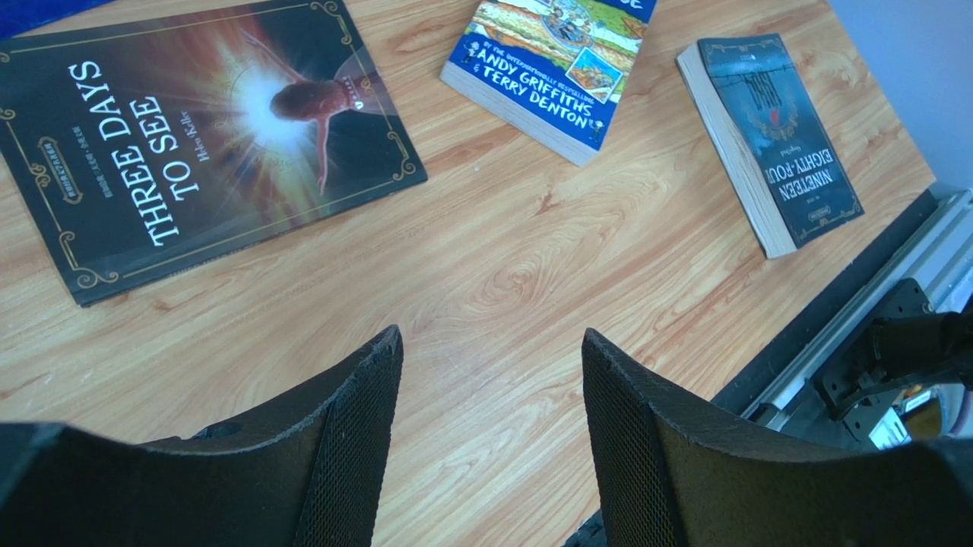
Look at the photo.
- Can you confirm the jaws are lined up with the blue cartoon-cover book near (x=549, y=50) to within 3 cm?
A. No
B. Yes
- A
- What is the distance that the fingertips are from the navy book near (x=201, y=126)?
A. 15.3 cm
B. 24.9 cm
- B
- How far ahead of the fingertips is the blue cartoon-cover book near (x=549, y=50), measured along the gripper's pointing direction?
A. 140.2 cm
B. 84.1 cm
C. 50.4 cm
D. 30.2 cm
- D
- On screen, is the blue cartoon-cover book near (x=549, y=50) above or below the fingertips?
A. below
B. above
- B
